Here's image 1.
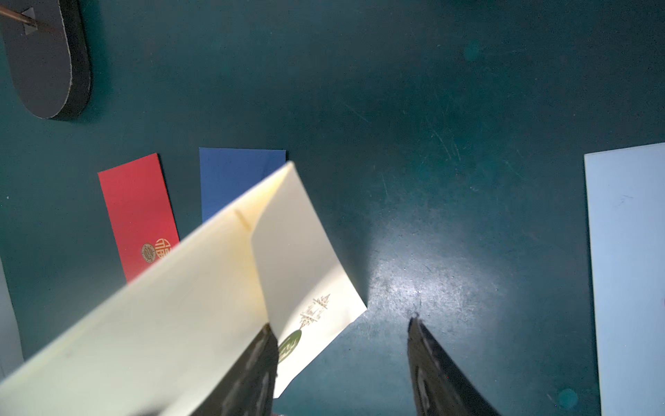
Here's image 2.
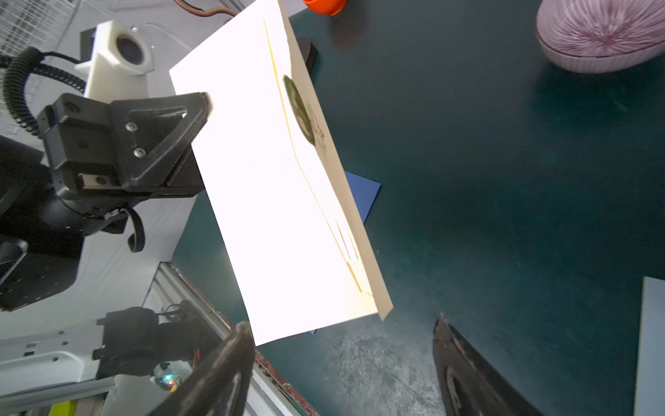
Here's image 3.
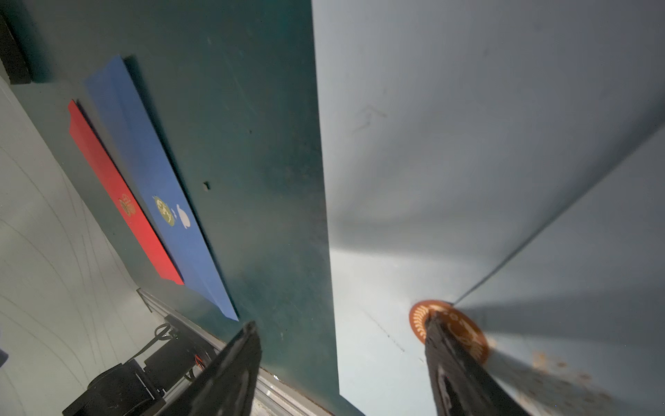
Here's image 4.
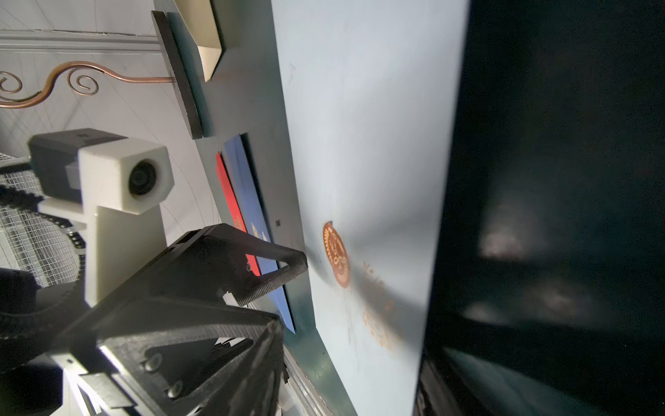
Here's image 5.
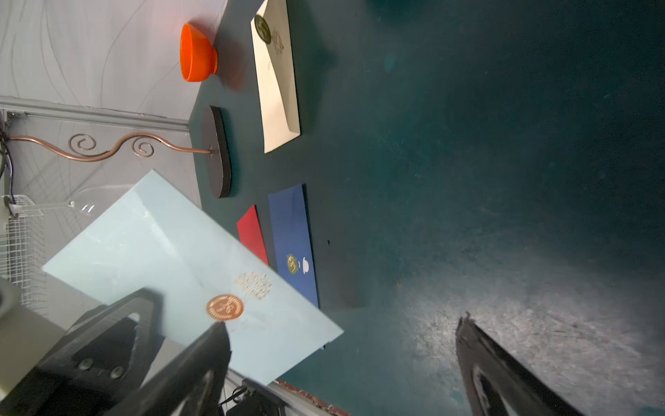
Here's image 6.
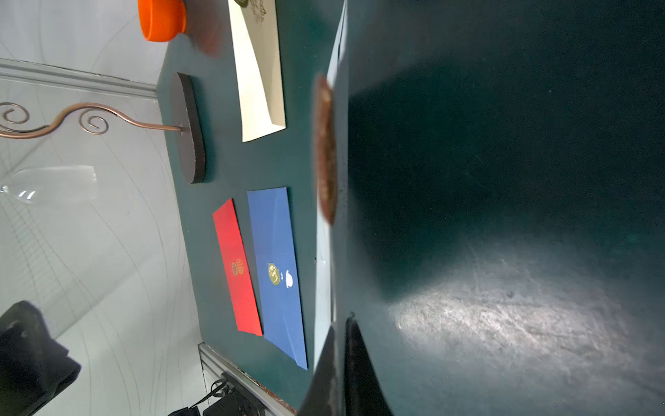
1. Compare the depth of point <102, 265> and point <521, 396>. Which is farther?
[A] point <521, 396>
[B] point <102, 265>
[B]
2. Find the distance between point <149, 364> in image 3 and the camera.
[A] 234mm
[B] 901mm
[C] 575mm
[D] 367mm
[D]
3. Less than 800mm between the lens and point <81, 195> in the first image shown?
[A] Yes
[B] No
[A]
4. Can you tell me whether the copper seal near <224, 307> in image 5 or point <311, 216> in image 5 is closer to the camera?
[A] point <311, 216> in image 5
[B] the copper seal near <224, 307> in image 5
[B]
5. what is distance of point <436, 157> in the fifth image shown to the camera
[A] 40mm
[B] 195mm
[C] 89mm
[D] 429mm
[B]
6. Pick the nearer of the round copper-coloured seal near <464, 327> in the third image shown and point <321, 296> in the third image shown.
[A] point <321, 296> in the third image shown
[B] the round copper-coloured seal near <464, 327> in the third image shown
[B]
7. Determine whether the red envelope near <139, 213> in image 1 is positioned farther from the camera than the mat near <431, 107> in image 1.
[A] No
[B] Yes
[B]
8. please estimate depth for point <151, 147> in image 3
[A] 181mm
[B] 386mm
[A]
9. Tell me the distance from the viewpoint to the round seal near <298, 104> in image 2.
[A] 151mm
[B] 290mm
[A]
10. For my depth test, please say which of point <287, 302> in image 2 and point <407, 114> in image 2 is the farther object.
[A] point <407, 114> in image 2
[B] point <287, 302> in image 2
[A]
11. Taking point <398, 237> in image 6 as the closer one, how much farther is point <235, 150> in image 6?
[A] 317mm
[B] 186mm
[B]
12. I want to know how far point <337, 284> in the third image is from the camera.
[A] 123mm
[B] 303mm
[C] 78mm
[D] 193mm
[A]
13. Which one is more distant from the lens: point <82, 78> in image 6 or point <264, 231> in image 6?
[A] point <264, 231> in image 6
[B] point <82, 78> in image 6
[B]
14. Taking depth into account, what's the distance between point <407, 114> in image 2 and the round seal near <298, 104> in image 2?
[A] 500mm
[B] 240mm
[B]
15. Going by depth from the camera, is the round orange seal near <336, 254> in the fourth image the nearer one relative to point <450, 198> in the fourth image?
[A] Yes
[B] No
[B]
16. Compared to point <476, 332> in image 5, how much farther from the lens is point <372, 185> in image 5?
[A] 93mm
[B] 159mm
[B]
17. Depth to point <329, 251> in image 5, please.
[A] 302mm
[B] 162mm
[A]
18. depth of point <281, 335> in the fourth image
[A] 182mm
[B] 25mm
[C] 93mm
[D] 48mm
[C]
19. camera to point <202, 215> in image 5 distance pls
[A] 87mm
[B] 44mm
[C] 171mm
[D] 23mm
[C]
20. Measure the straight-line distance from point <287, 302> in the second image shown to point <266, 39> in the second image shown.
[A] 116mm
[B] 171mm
[B]
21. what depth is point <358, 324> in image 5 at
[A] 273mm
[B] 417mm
[A]
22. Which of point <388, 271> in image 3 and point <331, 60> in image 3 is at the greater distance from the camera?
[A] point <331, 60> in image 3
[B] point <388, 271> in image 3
[B]
